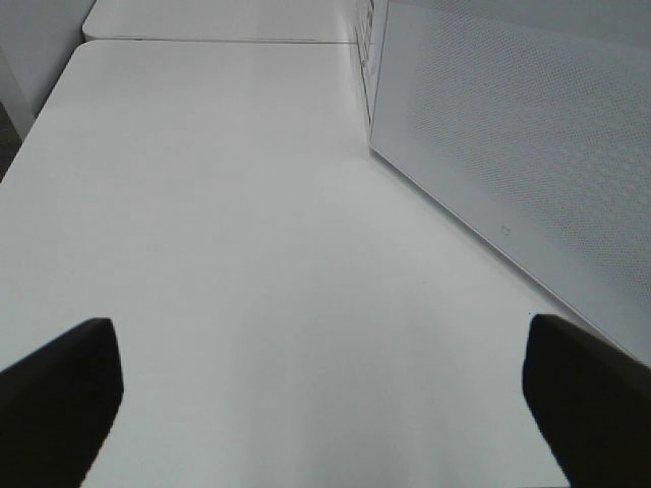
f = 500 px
Question: How far back is the microwave door at pixel (529, 173) relative to the spot at (612, 451), as seen by the camera, in cm?
Answer: 28.0 cm

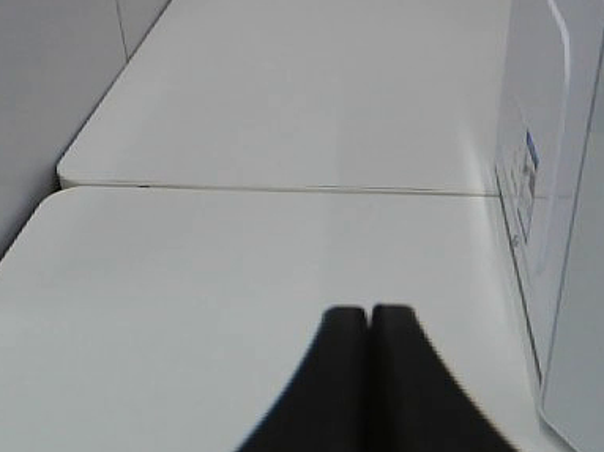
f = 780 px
Question: How far back is the spot at (55, 16) relative to the spot at (387, 257), as seen by the camera, in cm?
Answer: 10.2 cm

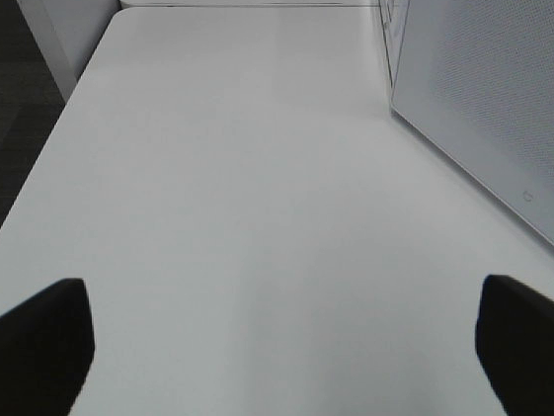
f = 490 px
Question: How far back is the bare white table at pixel (248, 197) relative to the spot at (412, 329), as seen by the camera, in cm?
Answer: 9.1 cm

